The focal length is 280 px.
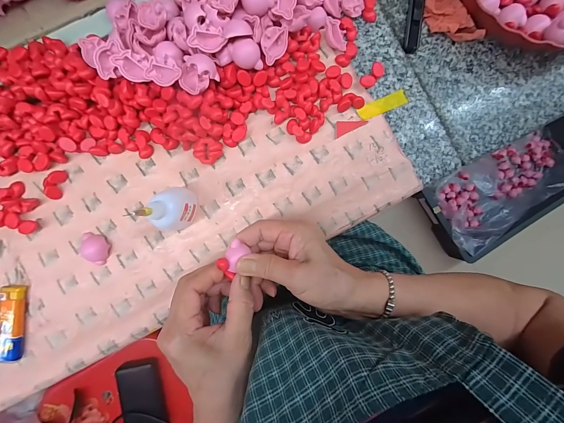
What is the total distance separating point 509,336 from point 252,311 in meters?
0.25

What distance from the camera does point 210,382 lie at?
23.9cm

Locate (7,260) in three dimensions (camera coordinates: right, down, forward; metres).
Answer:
(-0.297, 0.053, 0.323)

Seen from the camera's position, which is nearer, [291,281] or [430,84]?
[291,281]

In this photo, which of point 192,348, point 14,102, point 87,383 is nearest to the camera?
point 192,348

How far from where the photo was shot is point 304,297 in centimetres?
24.5

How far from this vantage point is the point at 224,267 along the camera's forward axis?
0.869 feet

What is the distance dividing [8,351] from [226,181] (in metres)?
0.29

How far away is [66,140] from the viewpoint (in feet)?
0.99

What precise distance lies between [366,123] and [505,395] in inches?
10.34

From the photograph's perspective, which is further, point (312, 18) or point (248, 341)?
point (312, 18)

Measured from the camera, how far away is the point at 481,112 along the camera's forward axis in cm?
32.6

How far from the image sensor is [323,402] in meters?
0.19

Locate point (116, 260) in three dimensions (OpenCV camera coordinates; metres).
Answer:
(-0.183, 0.054, 0.324)

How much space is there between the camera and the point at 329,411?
182 mm

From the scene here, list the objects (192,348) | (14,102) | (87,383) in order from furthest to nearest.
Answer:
(87,383)
(14,102)
(192,348)

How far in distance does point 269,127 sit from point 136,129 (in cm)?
14.8

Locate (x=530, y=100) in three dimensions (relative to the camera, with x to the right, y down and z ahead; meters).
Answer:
(0.310, -0.138, 0.327)

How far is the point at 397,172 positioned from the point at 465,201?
0.89 metres

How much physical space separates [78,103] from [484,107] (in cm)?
46.2

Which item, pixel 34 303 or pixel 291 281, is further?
pixel 34 303

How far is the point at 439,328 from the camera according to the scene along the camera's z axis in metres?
0.21

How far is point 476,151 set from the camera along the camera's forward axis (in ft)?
1.07
